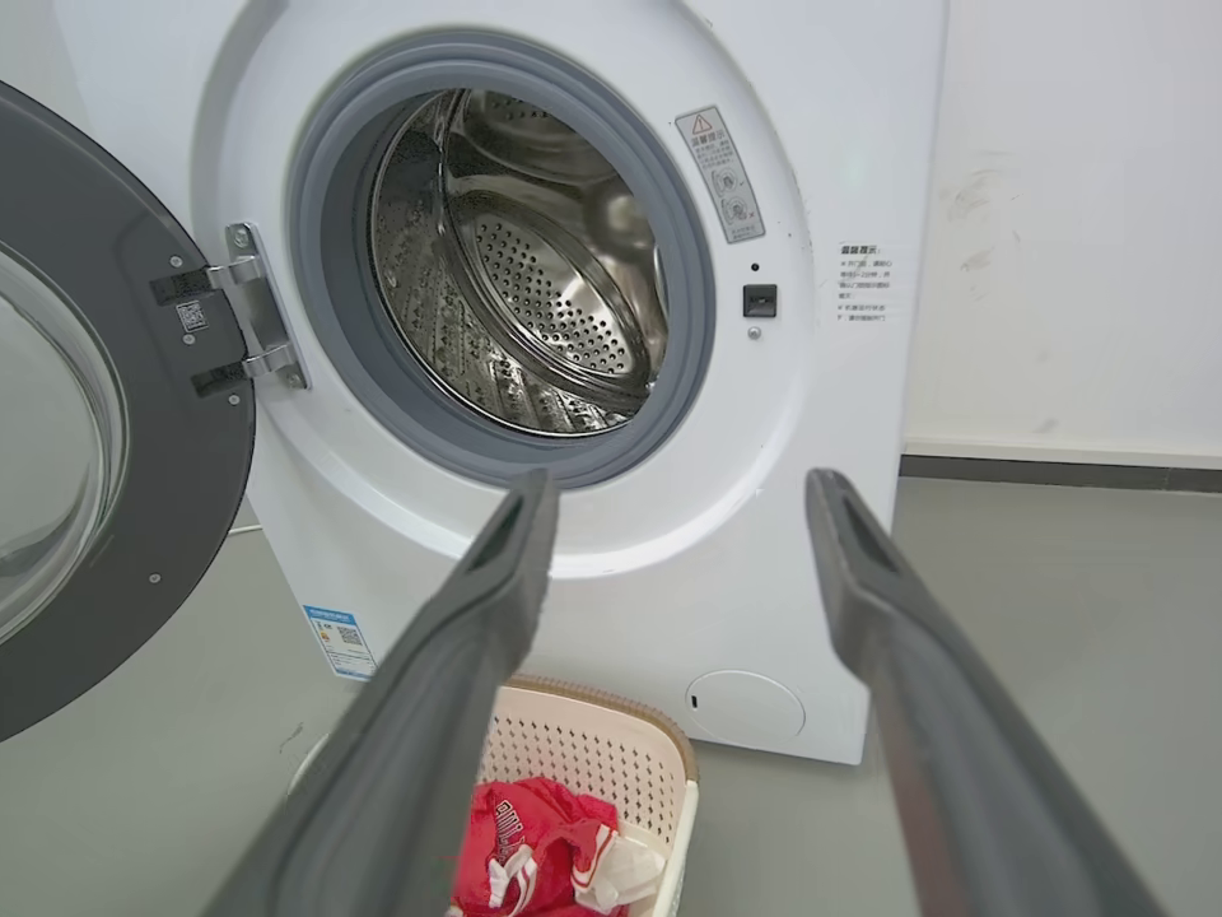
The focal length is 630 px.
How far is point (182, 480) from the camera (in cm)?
48.7
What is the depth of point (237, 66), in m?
0.434
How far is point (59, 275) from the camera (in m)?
0.401
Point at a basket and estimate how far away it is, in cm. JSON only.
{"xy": [581, 736], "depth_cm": 58.7}
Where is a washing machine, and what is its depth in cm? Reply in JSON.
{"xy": [344, 256], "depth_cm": 52.5}
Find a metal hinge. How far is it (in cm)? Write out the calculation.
Position in the image: (242, 278)
Edges: (225, 239), (272, 373)
Apparent size = sqrt((272 - 225)^2 + (373 - 239)^2) = 142 px
Actual size: about 11.2 cm
Depth = focal length * actual size / apparent size = 630 * 11.2 / 142 = 49.7 cm
